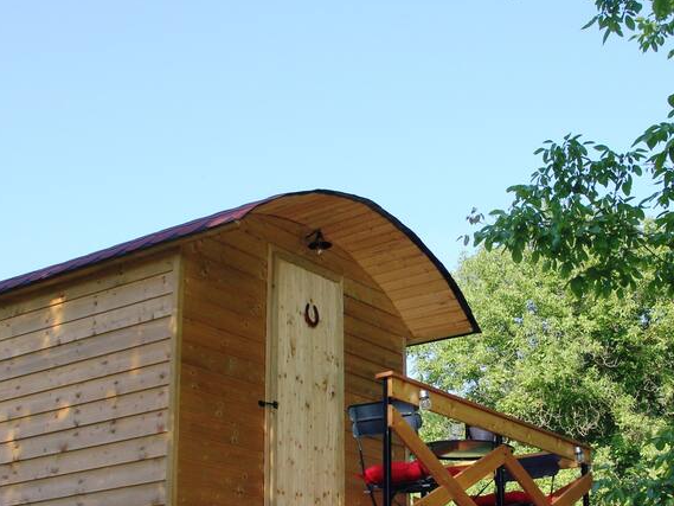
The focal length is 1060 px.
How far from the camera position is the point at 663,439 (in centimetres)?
703

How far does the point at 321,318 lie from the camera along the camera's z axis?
7.98m

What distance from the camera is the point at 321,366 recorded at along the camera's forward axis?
7850 millimetres

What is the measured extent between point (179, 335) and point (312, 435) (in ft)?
4.75

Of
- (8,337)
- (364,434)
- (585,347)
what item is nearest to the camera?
(364,434)

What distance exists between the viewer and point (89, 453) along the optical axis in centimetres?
693

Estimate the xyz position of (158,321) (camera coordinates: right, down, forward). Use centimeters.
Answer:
(-111, 43, 680)

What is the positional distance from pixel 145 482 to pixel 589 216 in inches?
137

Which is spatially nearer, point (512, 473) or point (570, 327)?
point (512, 473)

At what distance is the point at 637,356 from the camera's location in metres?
17.2

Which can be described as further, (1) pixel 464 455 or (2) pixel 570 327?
(2) pixel 570 327

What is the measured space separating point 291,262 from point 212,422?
152 cm

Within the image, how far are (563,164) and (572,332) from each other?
10.7 metres

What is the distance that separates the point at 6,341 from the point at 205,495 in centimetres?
209

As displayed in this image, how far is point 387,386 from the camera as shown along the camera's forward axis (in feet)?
19.9

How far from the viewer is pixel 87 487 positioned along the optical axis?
6.87 metres

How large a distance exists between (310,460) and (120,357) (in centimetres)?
156

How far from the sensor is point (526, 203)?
7414 mm

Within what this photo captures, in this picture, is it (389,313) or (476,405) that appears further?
(389,313)

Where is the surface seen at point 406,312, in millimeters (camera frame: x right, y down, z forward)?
(581, 491, 8775)

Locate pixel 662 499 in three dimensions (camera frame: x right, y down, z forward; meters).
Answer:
(2.25, 1.70, 7.09)

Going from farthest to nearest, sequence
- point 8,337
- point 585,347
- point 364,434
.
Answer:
point 585,347 → point 8,337 → point 364,434

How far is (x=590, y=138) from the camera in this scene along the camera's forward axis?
7629mm
